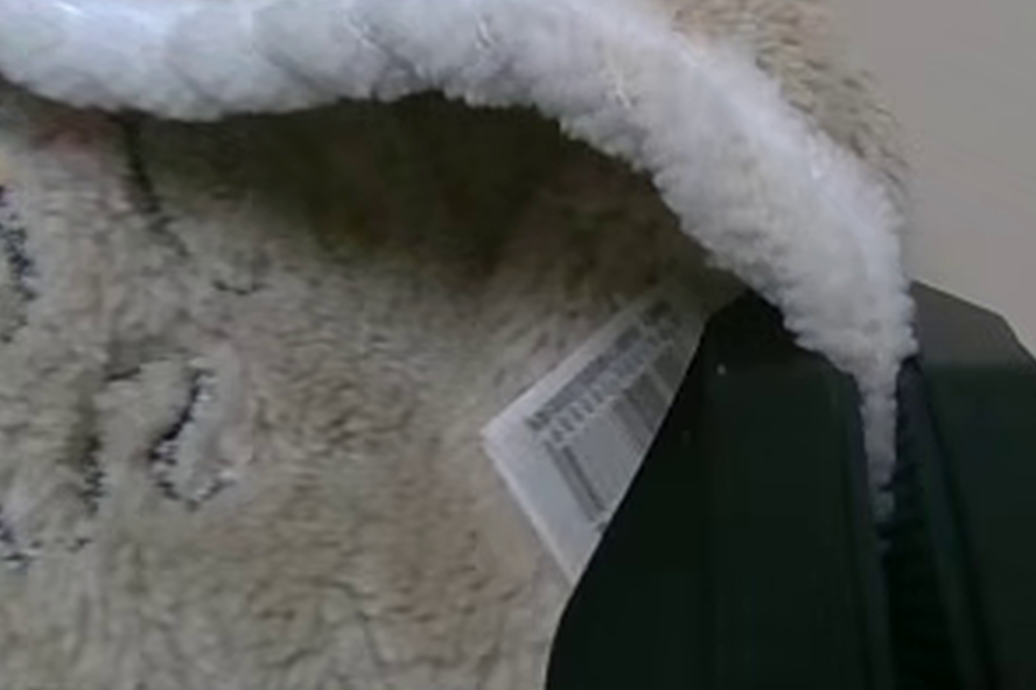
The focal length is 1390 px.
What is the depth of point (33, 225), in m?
0.091
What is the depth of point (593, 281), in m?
0.099
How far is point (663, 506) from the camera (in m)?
0.068
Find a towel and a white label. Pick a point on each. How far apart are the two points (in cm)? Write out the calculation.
Towel: pixel (152, 75), depth ≈ 8.8 cm
White label: pixel (572, 443), depth ≈ 9.6 cm
Difference across the image ≈ 3.6 cm
Depth difference = 9.6 - 8.8 = 0.8 cm
Total distance = √(difference across the image² + depth difference²) = √(3.6² + 0.8²) = 3.7 cm
